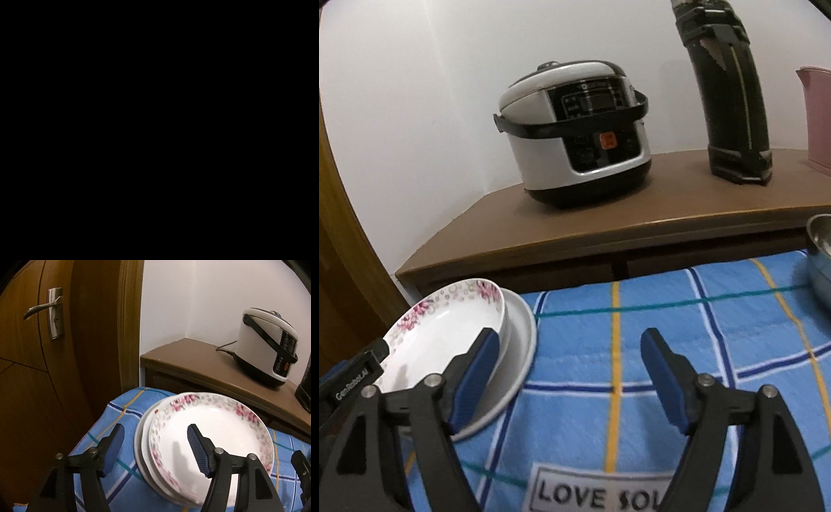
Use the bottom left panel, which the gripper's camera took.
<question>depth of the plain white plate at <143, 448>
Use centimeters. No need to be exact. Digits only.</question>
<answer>12</answer>
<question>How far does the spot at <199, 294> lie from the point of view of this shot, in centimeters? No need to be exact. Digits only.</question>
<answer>45</answer>
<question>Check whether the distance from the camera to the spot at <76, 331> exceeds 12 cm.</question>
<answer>Yes</answer>
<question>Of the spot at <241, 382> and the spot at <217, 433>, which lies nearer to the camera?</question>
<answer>spot at <217, 433></answer>
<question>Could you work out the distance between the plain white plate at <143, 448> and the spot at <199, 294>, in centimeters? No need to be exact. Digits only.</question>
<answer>66</answer>
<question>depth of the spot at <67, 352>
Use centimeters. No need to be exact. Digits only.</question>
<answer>30</answer>
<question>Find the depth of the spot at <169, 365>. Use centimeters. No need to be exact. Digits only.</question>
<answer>28</answer>
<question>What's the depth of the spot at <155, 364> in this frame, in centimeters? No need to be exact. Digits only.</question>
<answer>30</answer>
